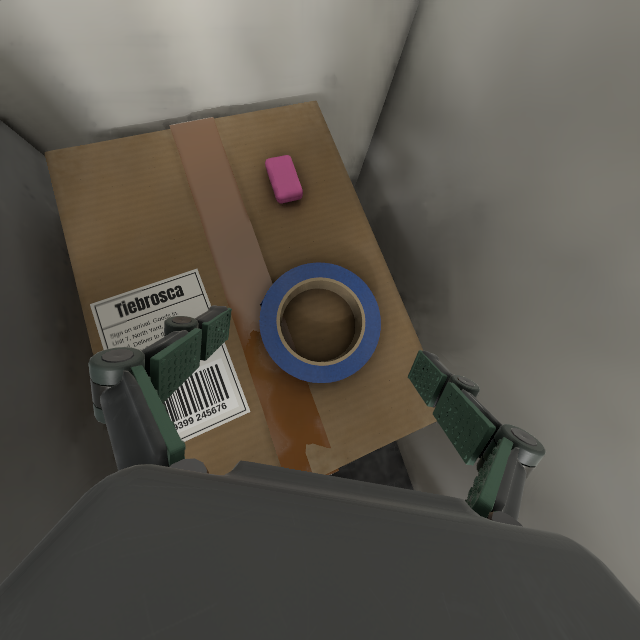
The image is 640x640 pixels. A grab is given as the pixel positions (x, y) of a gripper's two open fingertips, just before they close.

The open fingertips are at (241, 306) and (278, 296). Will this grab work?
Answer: No

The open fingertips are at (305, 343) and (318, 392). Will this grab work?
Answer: Yes

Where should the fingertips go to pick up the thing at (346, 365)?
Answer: [[339, 337], [374, 362]]

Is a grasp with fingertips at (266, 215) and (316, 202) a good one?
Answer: No

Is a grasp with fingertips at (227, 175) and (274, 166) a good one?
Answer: No

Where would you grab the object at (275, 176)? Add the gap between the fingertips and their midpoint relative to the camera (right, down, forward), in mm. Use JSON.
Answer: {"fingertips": [[261, 188], [306, 179]], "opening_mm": 52, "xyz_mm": [-40, -151, 255]}

